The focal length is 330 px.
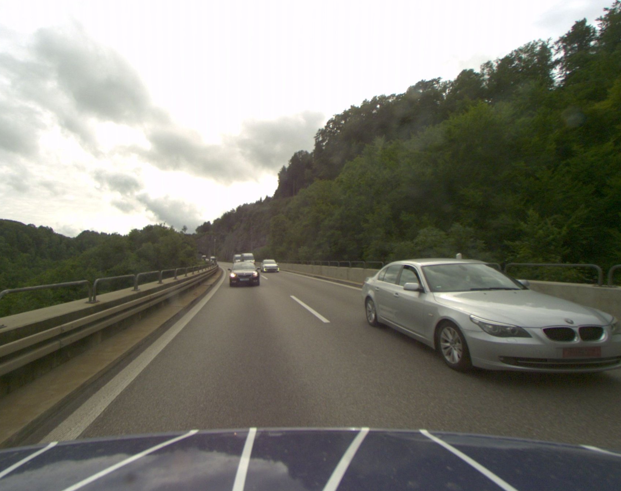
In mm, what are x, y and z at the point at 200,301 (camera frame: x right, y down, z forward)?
(-4592, 2301, 13004)

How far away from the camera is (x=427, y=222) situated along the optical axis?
85.5 feet

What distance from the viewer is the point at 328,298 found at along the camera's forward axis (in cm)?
1342

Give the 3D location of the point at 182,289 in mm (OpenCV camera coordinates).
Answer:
(-4857, 1639, 11778)

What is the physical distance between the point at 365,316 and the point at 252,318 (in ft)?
10.7

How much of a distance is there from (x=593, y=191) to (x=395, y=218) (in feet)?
41.5

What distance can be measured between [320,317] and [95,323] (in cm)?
584

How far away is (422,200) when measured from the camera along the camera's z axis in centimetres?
3242

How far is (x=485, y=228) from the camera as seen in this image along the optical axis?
87.6 ft

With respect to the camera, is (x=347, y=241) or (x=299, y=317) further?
(x=347, y=241)

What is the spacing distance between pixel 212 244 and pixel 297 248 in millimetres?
12331

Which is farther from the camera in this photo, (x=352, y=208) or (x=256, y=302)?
(x=352, y=208)

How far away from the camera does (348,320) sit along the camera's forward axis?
8824mm

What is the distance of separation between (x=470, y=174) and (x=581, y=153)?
23.8ft

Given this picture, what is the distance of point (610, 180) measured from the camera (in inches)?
914

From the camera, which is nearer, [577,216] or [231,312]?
[231,312]

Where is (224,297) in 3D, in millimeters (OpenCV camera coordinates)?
(-3937, 2328, 14275)

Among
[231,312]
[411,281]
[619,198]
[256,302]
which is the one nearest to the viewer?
[411,281]

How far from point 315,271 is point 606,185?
19688mm

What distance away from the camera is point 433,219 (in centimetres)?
2993

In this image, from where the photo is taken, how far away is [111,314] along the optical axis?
18.6 feet

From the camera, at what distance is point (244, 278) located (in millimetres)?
18524

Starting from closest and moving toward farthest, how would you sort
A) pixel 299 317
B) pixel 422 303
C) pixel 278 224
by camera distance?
pixel 422 303 → pixel 299 317 → pixel 278 224
